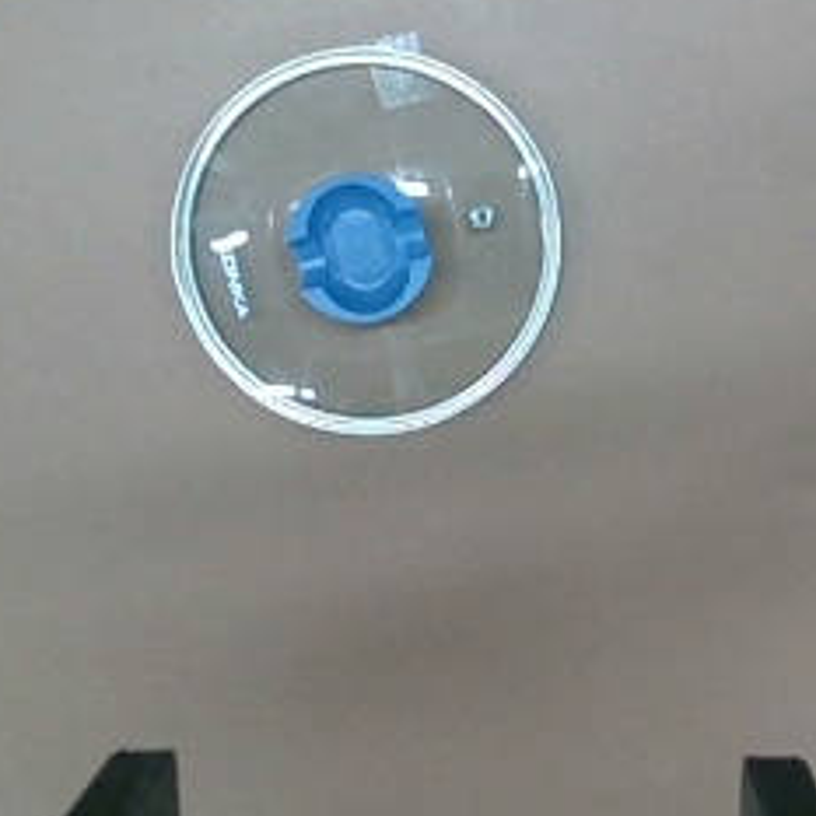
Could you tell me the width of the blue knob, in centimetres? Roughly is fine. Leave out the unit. 5
